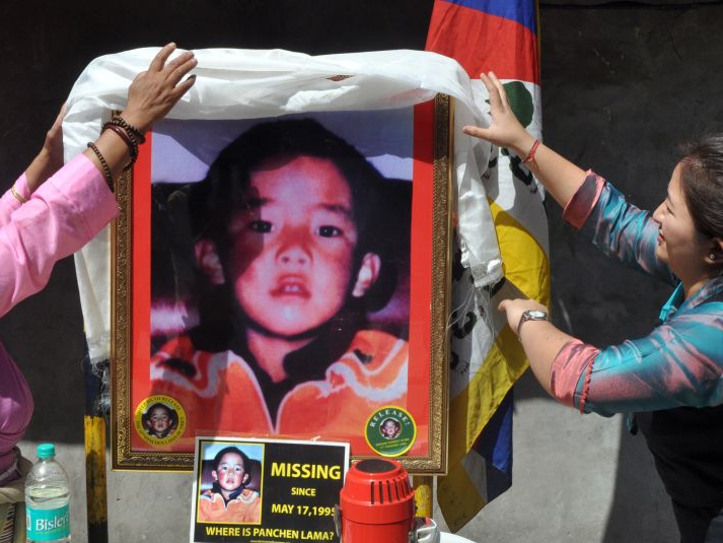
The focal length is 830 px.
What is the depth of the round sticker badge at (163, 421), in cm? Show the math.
Opposite edges: (133, 420), (186, 420)
Physical size: about 14.1 cm
Size in pixels = 186 - 133 = 53 px
Depth = focal length * physical size / size in pixels = 830 * 14.1 / 53 = 220.8 cm
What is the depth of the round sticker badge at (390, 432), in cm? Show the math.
Opposite edges: (390, 405), (390, 458)
Physical size: about 13.8 cm
Size in pixels = 458 - 405 = 53 px
Depth = focal length * physical size / size in pixels = 830 * 13.8 / 53 = 216.1 cm
